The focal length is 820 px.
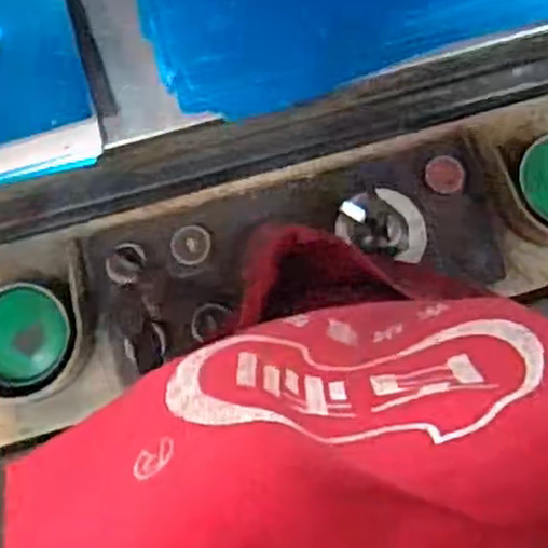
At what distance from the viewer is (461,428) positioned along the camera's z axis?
27.0cm

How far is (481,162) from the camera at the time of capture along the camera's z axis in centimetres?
61.8

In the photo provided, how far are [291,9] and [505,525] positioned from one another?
321 millimetres

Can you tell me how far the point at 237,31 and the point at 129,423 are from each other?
25.3 cm

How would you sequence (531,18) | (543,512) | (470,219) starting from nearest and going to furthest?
(543,512)
(531,18)
(470,219)

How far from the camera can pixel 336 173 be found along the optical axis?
2.065 ft

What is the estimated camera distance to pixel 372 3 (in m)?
0.47

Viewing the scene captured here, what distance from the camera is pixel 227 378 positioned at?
0.970ft

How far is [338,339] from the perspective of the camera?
36.8 cm

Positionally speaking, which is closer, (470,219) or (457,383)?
(457,383)

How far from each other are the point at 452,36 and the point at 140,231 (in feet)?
0.88

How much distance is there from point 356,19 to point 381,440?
0.938 ft

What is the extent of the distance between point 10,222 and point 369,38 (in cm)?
40.6

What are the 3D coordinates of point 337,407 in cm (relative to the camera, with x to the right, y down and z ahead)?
(2.2, 4.5, 29.9)

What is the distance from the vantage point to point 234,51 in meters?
0.46

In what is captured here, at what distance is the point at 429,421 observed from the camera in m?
0.28

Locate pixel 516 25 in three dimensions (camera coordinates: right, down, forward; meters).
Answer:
(0.152, -0.155, 0.495)

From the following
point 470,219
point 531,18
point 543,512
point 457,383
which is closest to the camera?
point 543,512

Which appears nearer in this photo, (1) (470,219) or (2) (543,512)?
(2) (543,512)

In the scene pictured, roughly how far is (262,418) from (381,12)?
0.29 metres

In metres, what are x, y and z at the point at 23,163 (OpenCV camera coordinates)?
(-0.149, -0.066, 0.480)

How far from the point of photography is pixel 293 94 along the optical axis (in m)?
0.47
